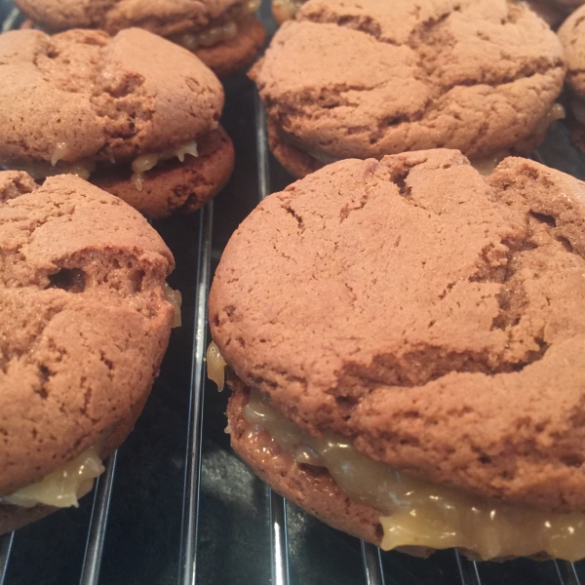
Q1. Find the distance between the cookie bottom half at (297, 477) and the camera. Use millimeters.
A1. Approx. 145mm

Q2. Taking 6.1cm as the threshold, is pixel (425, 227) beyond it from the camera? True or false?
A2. True

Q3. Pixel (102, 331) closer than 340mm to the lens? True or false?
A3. True

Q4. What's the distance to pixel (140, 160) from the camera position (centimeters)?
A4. Approx. 18.1cm

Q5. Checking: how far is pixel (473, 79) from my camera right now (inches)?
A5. Approx. 7.3in

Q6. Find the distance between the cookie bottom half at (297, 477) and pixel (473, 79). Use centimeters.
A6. Approx. 9.3cm

